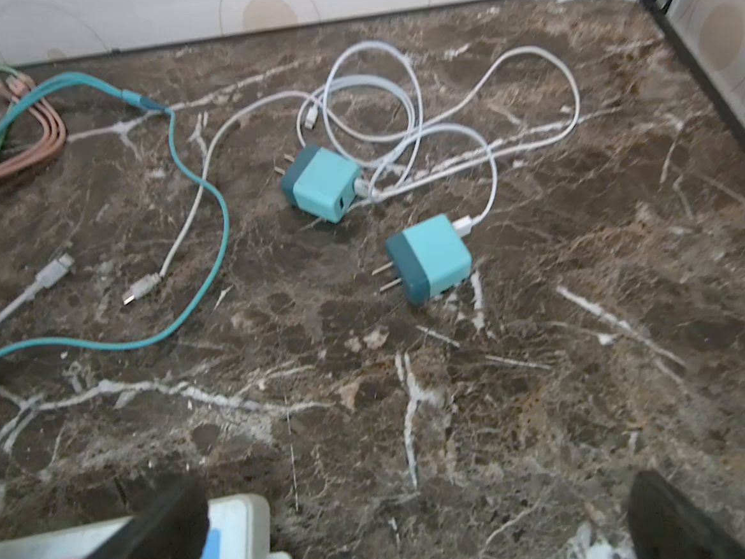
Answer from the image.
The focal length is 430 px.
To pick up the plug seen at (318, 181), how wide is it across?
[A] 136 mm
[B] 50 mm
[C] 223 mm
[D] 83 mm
[B] 50 mm
